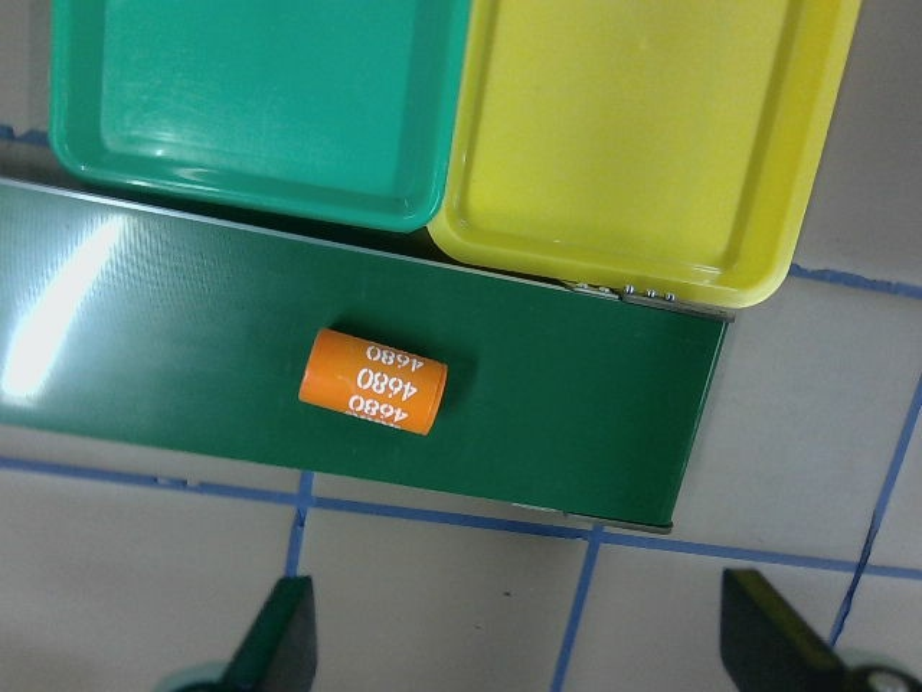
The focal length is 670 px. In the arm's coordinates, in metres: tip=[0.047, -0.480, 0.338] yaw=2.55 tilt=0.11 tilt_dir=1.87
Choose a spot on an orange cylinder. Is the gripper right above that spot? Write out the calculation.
Orange cylinder: pixel (369, 381)
Spot straight below the gripper: (446, 361)
Error right in the picture ~ -0.049 m
Error up in the picture ~ -0.005 m
Picture right, in the arm's axes = (cos(yaw), sin(yaw)) = (cos(2.55), sin(2.55)) = (-0.830, 0.558)
Picture up, in the arm's axes = (-sin(yaw), cos(yaw)) = (-0.558, -0.830)
Move = error right * picture right + error up * picture up = -0.049 * (-0.830, 0.558) + (-0.005) * (-0.558, -0.830) = (0.043, -0.023) m
Goal = tip + move = (0.047, -0.480) + (0.043, -0.023) = (0.090, -0.503) m
Length of the move = sqrt(0.043**2 + (-0.023)**2) = 0.049 m
Lined up (within 0.02 m)? 0.049 >= 0.02, so no
